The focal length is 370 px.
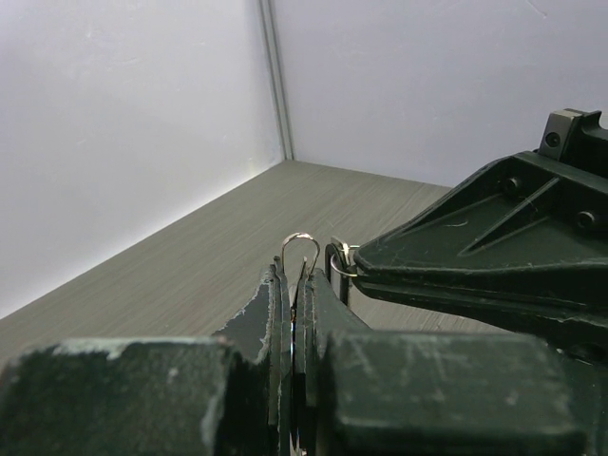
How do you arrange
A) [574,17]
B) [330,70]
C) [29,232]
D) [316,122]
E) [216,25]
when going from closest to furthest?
[574,17] < [29,232] < [216,25] < [330,70] < [316,122]

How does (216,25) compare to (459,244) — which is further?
(216,25)

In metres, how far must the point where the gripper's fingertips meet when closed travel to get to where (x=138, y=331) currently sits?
0.47

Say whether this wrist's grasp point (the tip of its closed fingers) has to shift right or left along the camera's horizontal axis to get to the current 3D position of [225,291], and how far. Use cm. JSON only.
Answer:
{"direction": "left", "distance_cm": 12.1}

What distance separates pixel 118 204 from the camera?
28.61 inches

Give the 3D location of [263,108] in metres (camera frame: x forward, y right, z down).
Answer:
(0.969, -0.108, -0.315)

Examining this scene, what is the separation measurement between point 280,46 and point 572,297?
0.94 meters

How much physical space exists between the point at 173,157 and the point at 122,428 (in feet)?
2.73

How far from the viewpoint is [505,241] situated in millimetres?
129

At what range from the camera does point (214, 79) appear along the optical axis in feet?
2.73

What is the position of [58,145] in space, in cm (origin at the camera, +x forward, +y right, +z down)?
(62.3, -41.6, -14.2)

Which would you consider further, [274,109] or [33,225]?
[274,109]

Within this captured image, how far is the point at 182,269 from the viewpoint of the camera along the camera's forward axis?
2.136 ft

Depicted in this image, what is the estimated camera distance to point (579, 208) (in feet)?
0.43

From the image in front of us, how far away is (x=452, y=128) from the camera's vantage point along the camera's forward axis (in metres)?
0.75

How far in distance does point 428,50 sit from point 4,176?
30.11 inches

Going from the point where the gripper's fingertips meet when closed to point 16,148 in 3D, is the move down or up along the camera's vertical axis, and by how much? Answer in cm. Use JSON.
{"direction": "up", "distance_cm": 14.6}

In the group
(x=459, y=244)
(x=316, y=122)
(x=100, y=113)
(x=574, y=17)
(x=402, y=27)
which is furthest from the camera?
(x=316, y=122)

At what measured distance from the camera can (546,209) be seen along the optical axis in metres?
0.14

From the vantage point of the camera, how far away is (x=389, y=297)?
13.2cm

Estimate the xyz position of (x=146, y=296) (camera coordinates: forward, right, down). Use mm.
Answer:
(595, -253, 107)

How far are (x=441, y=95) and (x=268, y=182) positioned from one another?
435 millimetres

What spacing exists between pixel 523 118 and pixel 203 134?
0.65 meters

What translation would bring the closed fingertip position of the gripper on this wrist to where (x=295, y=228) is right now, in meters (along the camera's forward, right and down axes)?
(0.571, -0.014, -0.021)

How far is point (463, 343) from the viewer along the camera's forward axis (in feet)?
0.11

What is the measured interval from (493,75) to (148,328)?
713mm

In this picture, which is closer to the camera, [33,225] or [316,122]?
[33,225]
